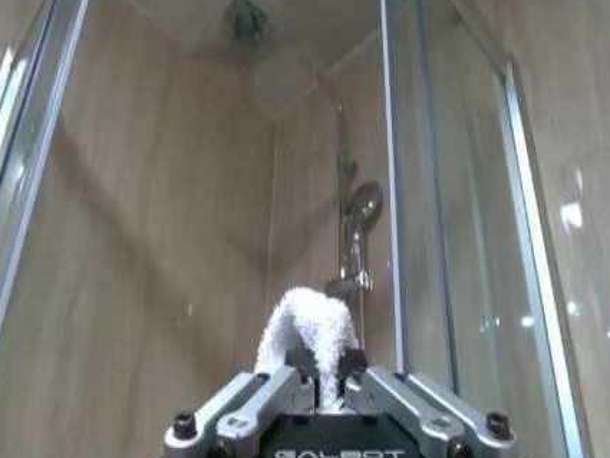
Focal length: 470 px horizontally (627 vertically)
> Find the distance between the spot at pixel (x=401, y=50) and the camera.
79.1 cm
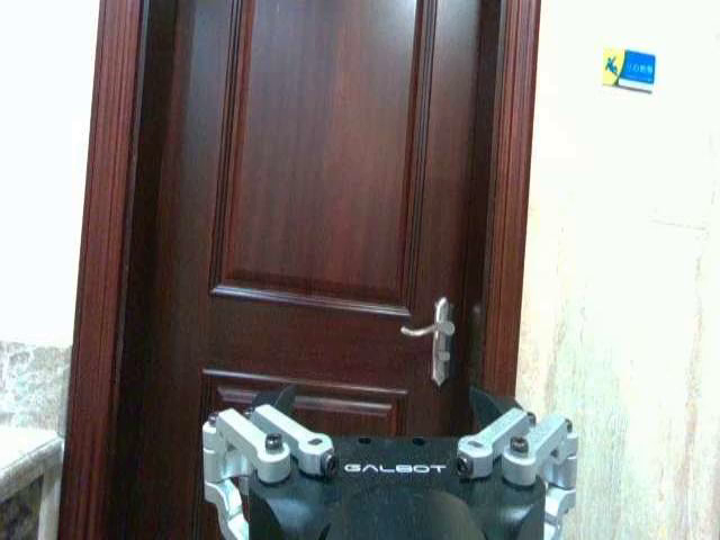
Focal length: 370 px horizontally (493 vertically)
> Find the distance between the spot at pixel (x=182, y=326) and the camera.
76.5 cm
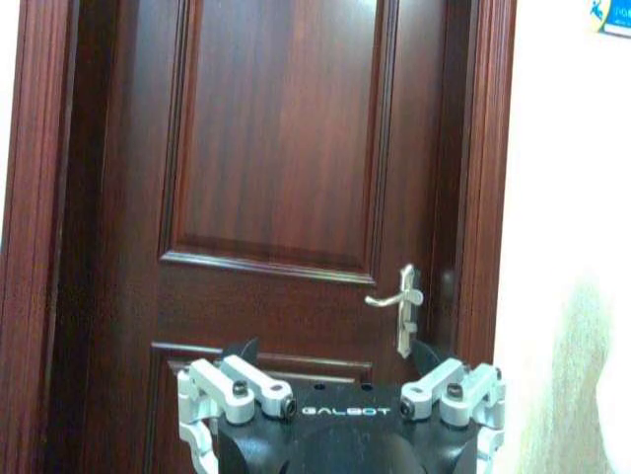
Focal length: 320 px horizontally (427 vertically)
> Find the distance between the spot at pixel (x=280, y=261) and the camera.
65.2 cm
